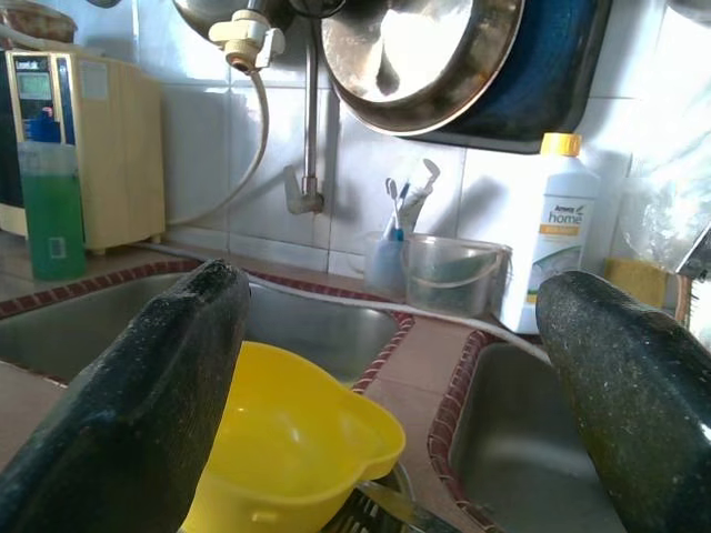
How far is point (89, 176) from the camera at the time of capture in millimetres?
608

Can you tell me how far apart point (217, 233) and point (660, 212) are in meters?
0.627

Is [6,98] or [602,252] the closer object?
[602,252]

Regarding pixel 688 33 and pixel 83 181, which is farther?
pixel 83 181

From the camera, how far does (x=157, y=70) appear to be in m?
0.740

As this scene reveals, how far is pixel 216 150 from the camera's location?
0.727 metres

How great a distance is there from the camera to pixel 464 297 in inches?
20.10

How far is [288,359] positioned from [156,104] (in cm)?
60.9

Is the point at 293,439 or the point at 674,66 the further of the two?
the point at 674,66

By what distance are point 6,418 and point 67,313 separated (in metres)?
0.267

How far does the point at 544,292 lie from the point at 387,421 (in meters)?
0.168

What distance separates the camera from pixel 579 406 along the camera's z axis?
0.085 m

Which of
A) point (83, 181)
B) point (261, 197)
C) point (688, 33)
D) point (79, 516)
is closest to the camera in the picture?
point (79, 516)

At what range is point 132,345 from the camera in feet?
0.207

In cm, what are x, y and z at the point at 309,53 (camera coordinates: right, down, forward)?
(-6.5, -28.1, 61.2)

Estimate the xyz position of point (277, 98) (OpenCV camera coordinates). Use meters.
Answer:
(-0.120, -0.241, 0.670)

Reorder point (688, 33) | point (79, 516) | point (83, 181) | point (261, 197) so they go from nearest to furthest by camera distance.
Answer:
point (79, 516)
point (688, 33)
point (83, 181)
point (261, 197)

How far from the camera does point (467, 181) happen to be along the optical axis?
594 millimetres

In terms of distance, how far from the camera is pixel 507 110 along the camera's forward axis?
1.687 ft

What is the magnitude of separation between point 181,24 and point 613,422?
816 millimetres

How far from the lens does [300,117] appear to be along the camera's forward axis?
2.166 ft

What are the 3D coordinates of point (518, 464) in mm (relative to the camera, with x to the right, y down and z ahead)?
(187, 239, 519)

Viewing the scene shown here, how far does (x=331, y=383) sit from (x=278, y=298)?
0.384 meters
